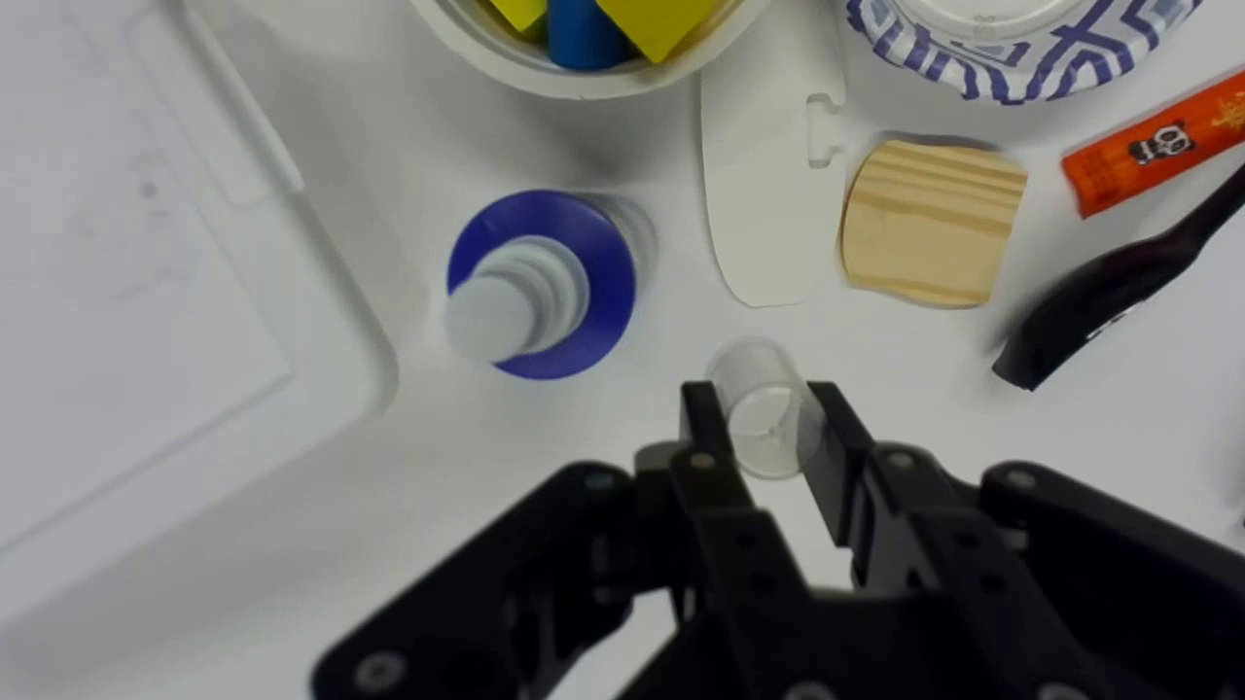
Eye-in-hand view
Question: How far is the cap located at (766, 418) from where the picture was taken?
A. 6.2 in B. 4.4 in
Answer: A. 6.2 in

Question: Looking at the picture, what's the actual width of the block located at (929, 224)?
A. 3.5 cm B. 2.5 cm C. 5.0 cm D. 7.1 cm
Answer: D. 7.1 cm

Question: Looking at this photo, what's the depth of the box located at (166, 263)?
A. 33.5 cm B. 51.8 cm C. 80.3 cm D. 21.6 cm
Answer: D. 21.6 cm

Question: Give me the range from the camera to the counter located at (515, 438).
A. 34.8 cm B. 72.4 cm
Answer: A. 34.8 cm

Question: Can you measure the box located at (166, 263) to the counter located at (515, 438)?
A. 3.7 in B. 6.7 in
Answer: B. 6.7 in

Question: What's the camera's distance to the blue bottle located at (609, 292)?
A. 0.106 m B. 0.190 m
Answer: B. 0.190 m

